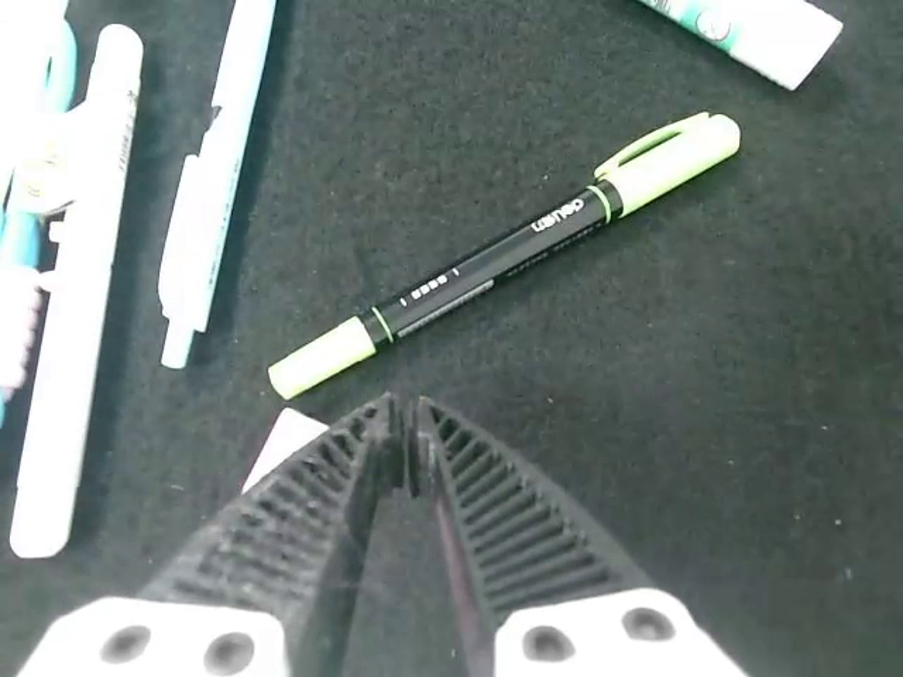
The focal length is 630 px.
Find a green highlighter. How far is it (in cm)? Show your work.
Pixel: (675, 154)
Endpoints: (272, 383), (731, 121)
Size in pixels = sqrt((731 - 272)^2 + (383 - 121)^2) = 529 px
Real size ≈ 14.2 cm
Distance from the camera = focal length * real size / size in pixels = 630 * 14.2 / 529 = 16.9 cm
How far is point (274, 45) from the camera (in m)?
0.194
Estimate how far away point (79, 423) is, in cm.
15.8
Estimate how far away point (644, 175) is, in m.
0.172
